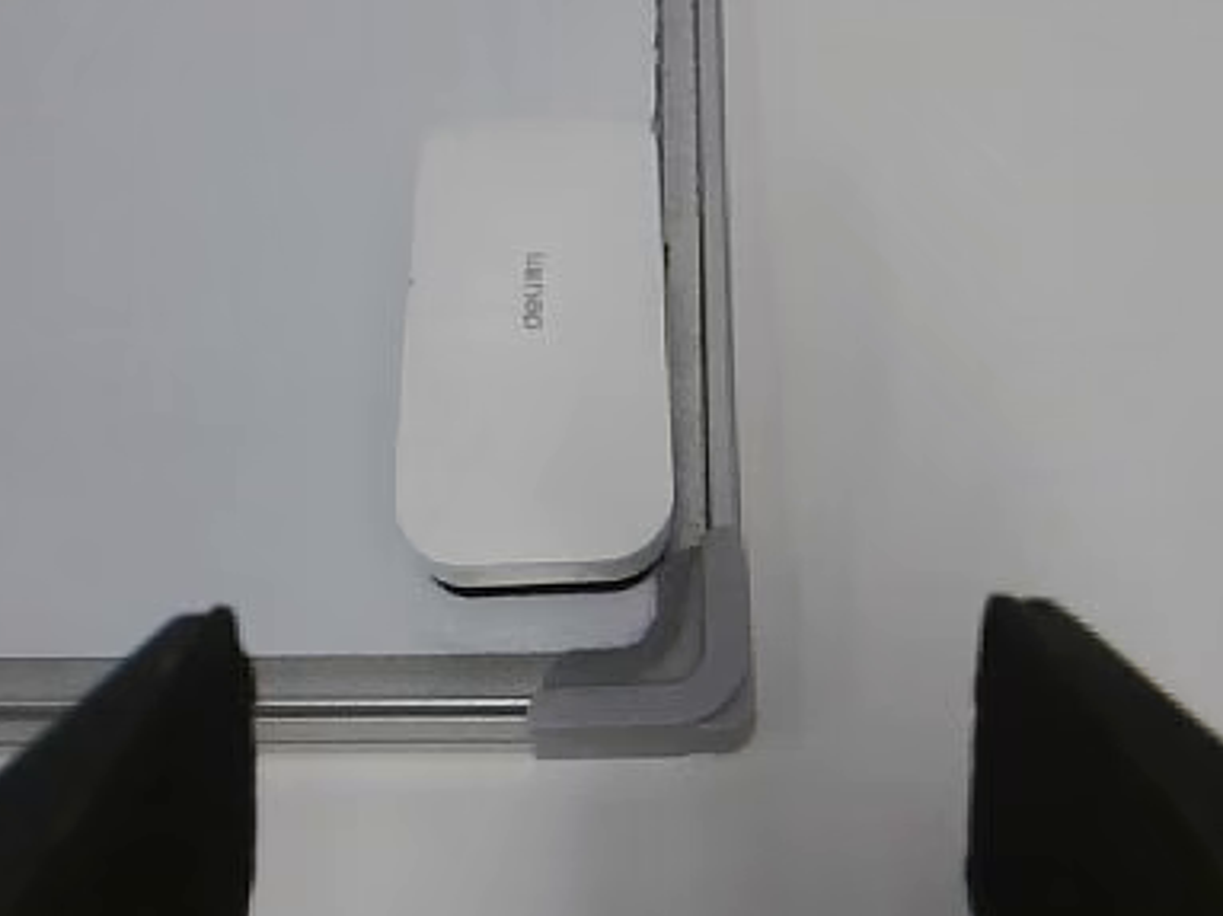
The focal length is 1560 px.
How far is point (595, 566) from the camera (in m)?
0.334
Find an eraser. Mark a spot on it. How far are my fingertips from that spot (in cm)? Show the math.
Where the fingertips would meet: pixel (605, 717), depth ≈ 12.1 cm
Eraser: pixel (534, 352), depth ≈ 37.3 cm
Ahead = object depth - fingertip depth = 37.3 - 12.1 = 25.2 cm
Right of the fingertips ≈ -1.9 cm
Down from the fingertips ≈ -3.4 cm
Total distance = sqrt(ahead^2 + right^2 + down^2) = sqrt(25.2^2 + (-1.9)^2 + (-3.4)^2) = 25.5 cm
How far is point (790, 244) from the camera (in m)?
0.417
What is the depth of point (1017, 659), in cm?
11.0
